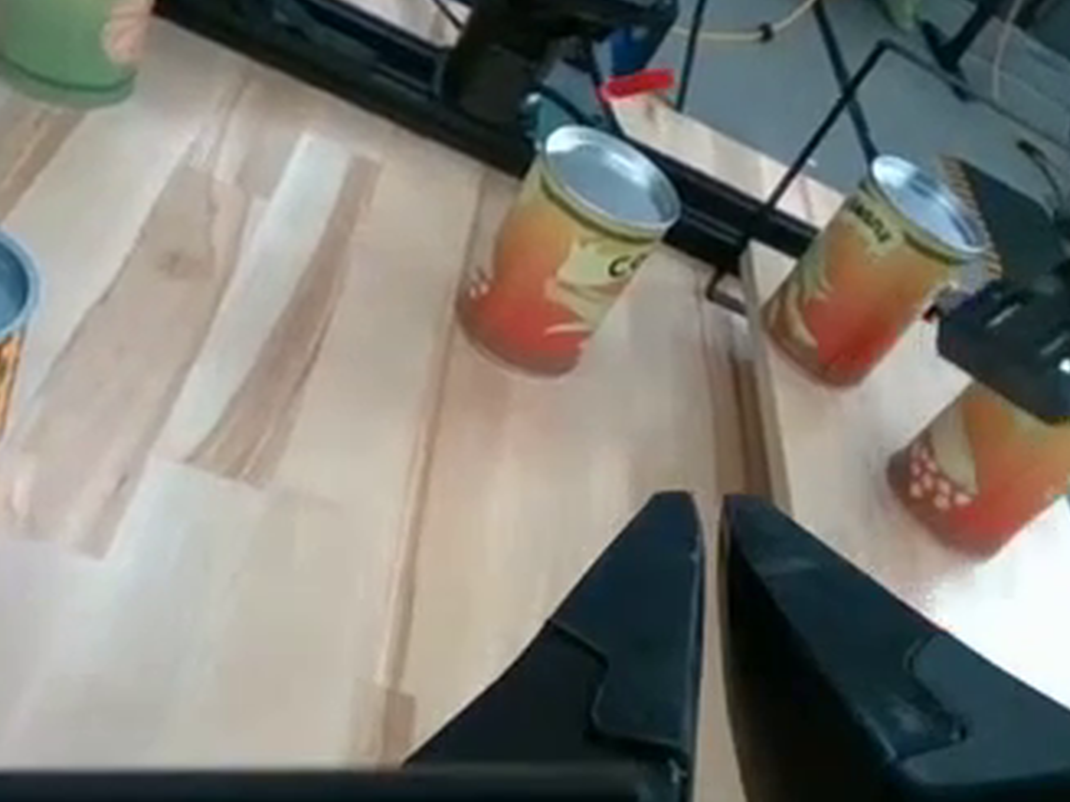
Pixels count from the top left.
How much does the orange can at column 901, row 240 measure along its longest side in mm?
about 111 millimetres
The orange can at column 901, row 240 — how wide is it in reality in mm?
about 62 millimetres
